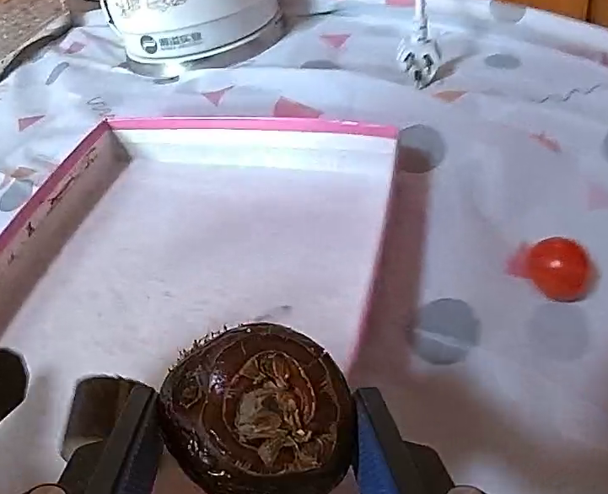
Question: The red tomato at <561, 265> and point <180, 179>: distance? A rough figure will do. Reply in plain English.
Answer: My estimate is 208 millimeters.

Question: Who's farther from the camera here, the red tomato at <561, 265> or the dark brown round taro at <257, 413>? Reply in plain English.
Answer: The red tomato is deeper.

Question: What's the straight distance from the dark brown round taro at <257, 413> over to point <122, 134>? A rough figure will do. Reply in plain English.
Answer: Estimated: 255 millimeters.

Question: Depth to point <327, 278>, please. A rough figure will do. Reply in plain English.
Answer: Looks like 229 millimeters.

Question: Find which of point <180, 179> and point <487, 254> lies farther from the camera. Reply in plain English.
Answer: Point <180, 179> lies farther out.

